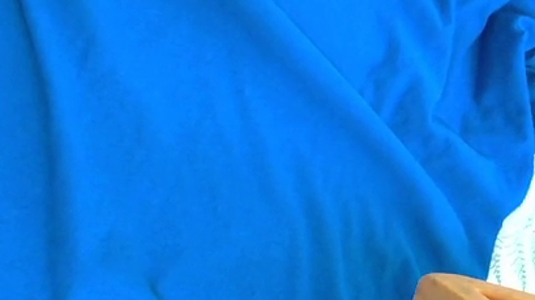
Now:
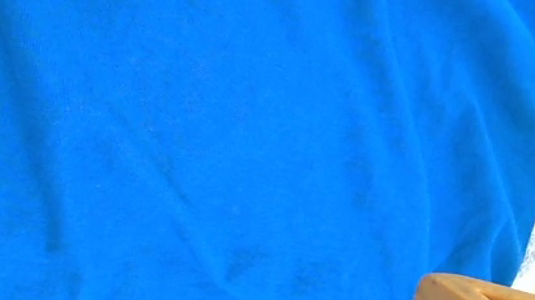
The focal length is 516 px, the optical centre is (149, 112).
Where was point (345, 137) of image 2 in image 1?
[297, 275]
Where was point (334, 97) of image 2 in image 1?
[291, 240]
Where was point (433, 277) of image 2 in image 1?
on the gripper
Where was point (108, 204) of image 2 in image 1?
out of view
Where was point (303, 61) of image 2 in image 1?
[270, 208]
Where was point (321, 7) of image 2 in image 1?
[288, 167]
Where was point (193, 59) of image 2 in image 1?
[188, 194]
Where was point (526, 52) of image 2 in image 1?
[441, 224]
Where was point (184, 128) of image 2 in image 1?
[173, 249]
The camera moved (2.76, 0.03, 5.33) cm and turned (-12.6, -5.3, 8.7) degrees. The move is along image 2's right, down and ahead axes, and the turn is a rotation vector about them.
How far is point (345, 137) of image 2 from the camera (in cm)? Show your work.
Same point in image 1: (297, 275)
Lens distortion: small
With the camera's turn undone = (297, 275) rotated by (12.6, 5.3, -8.7) degrees = (358, 133)
Parallax in x = 358 - 345 = 13 px
Pixels from centre = 358 - 149 = 209 px
Depth = (focal length * move right - pixels from centre * move ahead) / parallax = (516 * 2.76 - 209 * 5.33) / 13 = (1424.16 - 1113.97) / 13 = 310.19 / 13 = 23.9 cm
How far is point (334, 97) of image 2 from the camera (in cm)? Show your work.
Same point in image 1: (291, 240)
Lens distortion: small
With the camera's turn undone = (291, 240) rotated by (12.6, 5.3, -8.7) degrees = (349, 100)
Parallax in x = 349 - 334 = 15 px
Pixels from centre = 349 - 149 = 200 px
Depth = (focal length * move right - pixels from centre * move ahead) / parallax = (516 * 2.76 - 200 * 5.33) / 15 = (1424.16 - 1066) / 15 = 358.16 / 15 = 23.9 cm
